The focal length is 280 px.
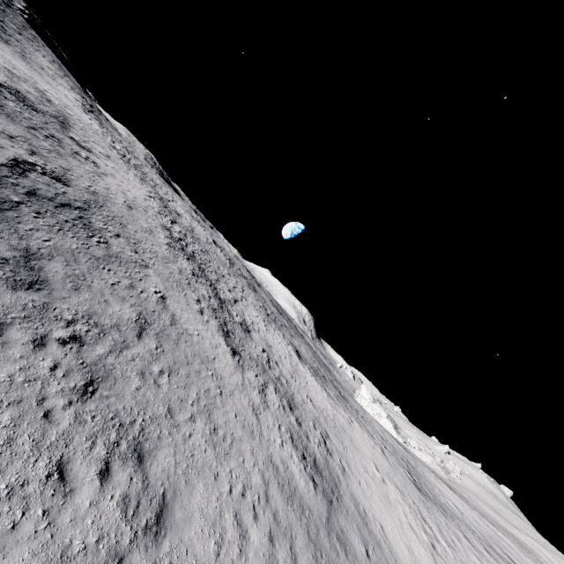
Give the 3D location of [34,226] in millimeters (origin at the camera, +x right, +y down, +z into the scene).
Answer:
(-10300, -2332, 11750)

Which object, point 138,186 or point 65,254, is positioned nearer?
point 65,254

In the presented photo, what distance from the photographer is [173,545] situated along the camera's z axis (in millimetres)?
7191

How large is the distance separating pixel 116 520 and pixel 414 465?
44.3 meters

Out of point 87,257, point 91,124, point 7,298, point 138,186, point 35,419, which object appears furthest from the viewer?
point 91,124

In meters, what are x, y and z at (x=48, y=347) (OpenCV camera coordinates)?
(-6.88, 1.94, 8.33)

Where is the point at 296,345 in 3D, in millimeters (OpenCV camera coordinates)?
(2406, 10425, 46656)

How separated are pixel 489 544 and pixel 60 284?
46.6 metres

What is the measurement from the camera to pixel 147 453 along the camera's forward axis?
8492 millimetres

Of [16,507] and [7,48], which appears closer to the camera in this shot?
[16,507]

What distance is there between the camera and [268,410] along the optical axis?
675 inches

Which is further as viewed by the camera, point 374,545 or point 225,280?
point 225,280

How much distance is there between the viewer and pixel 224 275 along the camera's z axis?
38875 millimetres

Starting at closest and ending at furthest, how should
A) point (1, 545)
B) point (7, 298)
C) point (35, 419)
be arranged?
point (1, 545) → point (35, 419) → point (7, 298)

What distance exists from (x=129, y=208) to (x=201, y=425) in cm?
2052

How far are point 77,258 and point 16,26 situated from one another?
69.7 m

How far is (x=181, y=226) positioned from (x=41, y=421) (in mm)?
35788

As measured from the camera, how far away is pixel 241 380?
17312 millimetres

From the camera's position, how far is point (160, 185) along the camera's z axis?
58531mm

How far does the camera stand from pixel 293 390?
23.8 m

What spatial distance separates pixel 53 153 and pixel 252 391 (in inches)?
808

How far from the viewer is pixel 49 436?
22.0ft

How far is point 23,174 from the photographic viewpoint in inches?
547
